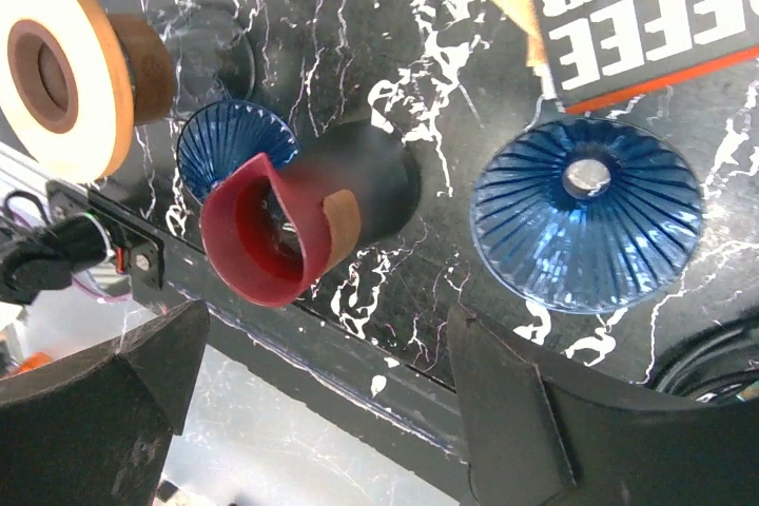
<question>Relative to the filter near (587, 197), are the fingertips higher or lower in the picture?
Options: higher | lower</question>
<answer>lower</answer>
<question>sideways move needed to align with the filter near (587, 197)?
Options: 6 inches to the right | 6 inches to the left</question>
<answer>6 inches to the right</answer>
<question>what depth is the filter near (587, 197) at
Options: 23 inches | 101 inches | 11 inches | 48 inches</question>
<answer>11 inches</answer>
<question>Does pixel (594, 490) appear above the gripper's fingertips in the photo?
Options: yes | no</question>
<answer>no</answer>
